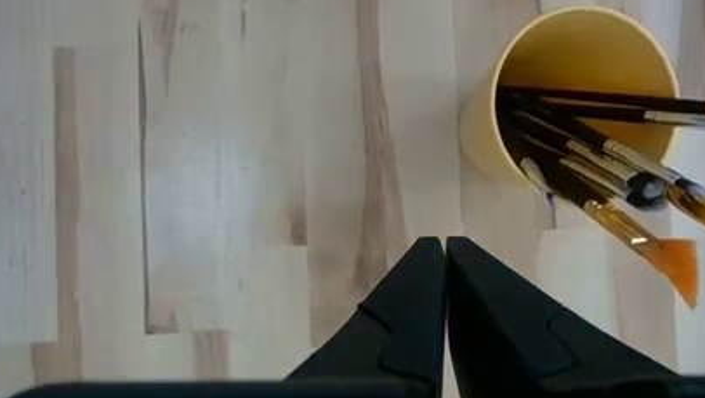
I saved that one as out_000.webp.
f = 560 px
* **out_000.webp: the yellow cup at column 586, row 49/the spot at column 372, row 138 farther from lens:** the spot at column 372, row 138
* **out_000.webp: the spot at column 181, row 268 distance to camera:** 31.6 cm
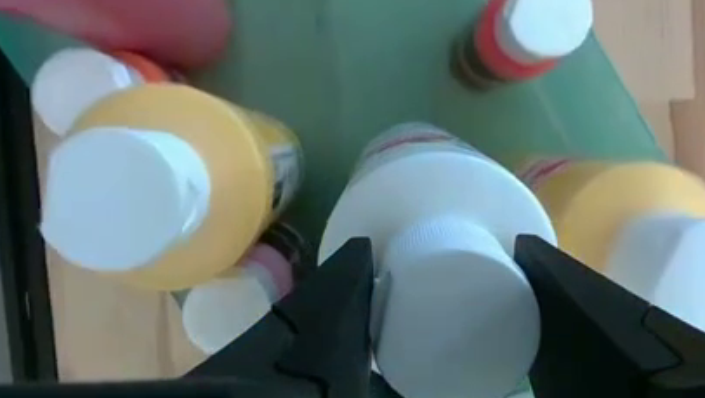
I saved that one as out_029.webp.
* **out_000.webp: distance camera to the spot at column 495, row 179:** 32.3 cm
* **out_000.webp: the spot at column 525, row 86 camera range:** 28.2 cm
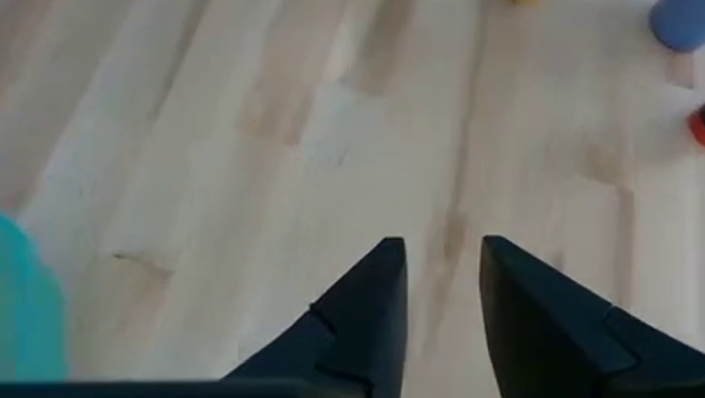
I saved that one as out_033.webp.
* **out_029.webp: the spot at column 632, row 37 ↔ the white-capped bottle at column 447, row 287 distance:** 23.6 cm
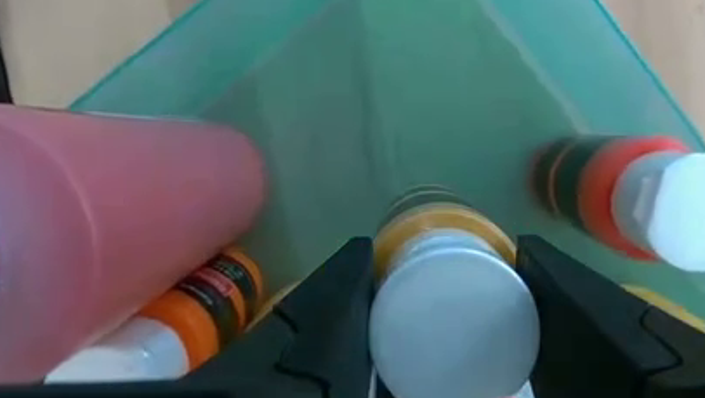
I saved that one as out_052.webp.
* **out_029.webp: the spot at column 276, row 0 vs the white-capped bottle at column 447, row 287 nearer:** the white-capped bottle at column 447, row 287
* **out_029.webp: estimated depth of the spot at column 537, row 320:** 8.8 cm
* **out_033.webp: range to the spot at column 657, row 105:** 38.6 cm
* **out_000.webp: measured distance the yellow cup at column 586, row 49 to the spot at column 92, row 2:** 25.7 cm
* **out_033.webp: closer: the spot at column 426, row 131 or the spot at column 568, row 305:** the spot at column 568, row 305
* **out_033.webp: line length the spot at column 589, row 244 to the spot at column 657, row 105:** 12.6 cm
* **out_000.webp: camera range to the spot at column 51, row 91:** 31.2 cm
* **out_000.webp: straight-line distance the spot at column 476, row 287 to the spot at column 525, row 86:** 22.4 cm
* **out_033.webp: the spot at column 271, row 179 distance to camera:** 34.3 cm
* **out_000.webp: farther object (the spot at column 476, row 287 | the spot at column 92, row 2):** the spot at column 92, row 2
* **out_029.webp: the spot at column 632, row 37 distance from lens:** 26.4 cm
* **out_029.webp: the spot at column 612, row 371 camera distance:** 6.6 cm
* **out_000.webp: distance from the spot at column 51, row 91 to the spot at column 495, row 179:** 24.8 cm
